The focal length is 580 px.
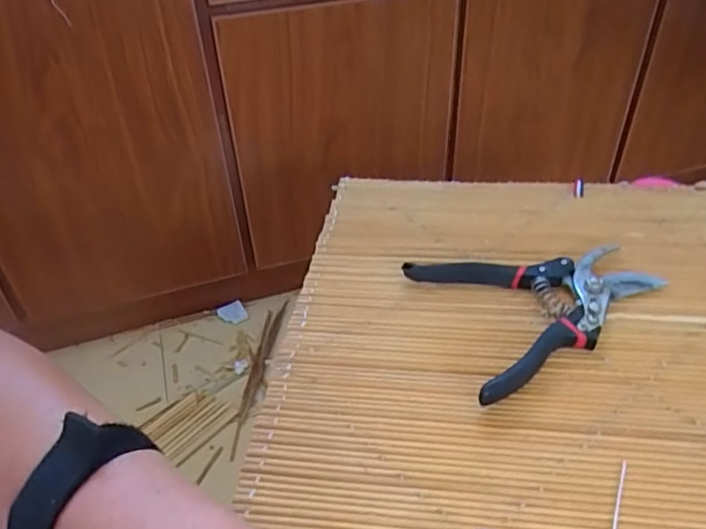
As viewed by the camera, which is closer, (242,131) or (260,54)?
(260,54)

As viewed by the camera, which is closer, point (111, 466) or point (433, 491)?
point (111, 466)

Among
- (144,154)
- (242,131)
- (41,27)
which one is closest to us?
(41,27)

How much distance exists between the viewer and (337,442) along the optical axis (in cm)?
37.1

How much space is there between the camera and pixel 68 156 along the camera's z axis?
774 millimetres

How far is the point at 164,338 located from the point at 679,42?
3.533 feet

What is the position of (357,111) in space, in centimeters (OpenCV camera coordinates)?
(0.7, -24.6, 94.0)

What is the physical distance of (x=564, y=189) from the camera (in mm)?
569

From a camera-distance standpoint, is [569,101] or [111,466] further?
[569,101]

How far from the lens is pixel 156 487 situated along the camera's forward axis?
0.25 meters

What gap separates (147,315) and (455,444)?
75.5cm

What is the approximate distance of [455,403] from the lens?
39.0 centimetres

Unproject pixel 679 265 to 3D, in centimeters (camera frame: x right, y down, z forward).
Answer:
(27.0, 0.1, 48.4)

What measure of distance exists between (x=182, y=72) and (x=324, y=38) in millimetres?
202

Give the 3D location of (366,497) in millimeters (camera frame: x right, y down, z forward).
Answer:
(8, 136, 341)

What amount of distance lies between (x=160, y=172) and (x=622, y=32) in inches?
32.22

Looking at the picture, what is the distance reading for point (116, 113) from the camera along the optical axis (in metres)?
0.76

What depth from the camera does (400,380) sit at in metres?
0.41

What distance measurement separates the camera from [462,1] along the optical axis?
0.88 m

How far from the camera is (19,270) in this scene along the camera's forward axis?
2.852 feet

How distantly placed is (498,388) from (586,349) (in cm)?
8.6

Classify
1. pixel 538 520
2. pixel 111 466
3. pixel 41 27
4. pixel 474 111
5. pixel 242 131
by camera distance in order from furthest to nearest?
pixel 474 111 > pixel 242 131 > pixel 41 27 > pixel 538 520 > pixel 111 466

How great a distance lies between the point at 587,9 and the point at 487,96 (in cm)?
20.8
